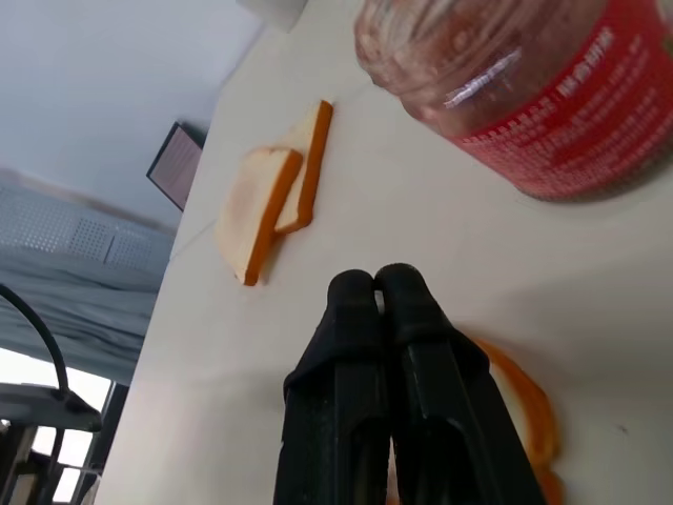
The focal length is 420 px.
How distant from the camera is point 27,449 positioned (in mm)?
201

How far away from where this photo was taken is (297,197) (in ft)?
0.979

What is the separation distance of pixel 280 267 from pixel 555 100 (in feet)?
0.781

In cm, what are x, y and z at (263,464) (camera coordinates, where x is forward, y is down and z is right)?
(23.6, 12.0, -3.9)

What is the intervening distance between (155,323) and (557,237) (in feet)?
2.011

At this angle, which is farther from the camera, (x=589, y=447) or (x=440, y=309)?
(x=589, y=447)

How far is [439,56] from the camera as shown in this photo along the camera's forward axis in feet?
0.318

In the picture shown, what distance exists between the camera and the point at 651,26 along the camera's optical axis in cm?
9.4

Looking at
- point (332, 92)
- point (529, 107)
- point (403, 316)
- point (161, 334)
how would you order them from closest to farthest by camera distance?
point (403, 316) → point (529, 107) → point (332, 92) → point (161, 334)

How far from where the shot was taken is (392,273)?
94 millimetres

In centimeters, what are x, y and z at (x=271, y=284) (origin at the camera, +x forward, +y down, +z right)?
(31.5, 2.3, -4.5)

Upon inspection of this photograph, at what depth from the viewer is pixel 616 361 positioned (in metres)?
0.108

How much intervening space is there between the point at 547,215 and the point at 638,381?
0.058 metres

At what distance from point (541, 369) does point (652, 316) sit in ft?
0.105

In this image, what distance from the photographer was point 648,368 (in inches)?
4.00

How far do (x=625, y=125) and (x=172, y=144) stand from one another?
1067mm

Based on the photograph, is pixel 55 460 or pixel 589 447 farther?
pixel 55 460

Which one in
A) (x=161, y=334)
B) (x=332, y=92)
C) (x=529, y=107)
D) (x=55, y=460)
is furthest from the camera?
(x=161, y=334)

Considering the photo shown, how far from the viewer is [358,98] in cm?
29.8

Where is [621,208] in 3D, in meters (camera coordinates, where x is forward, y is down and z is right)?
(0.121, -0.013, 0.084)

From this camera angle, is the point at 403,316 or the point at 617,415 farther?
the point at 617,415

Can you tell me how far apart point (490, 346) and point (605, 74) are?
8.1 cm

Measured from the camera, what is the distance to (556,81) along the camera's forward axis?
9.2 cm
